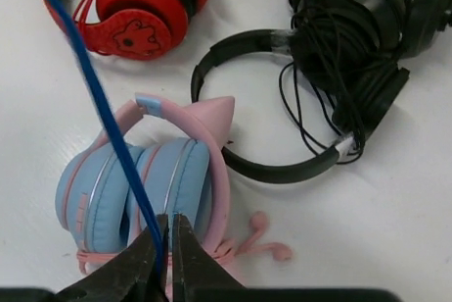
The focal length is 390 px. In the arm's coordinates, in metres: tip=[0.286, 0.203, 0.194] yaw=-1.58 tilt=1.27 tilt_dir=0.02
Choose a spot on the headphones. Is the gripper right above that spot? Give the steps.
Headphones: pixel (149, 0)
Spot straight below the gripper: (194, 282)
Error right in the image ≈ -0.033 m
Error up in the image ≈ 0.218 m
Image right, in the arm's axes = (cos(yaw), sin(yaw)) = (cos(-1.58), sin(-1.58)) = (-0.009, -1.000)
Image up, in the arm's axes = (-sin(yaw), cos(yaw)) = (1.000, -0.009)
Move = error right · image right + error up · image up = -0.033 · (-0.009, -1.000) + 0.218 · (1.000, -0.009) = (0.218, 0.031) m
Target = tip + move = (0.286, 0.203) + (0.218, 0.031) = (0.504, 0.234) m
Distance to move = √(0.218² + 0.031²) = 0.220 m
Lined up (within 0.02 m)? 0.220 ≥ 0.02, so no
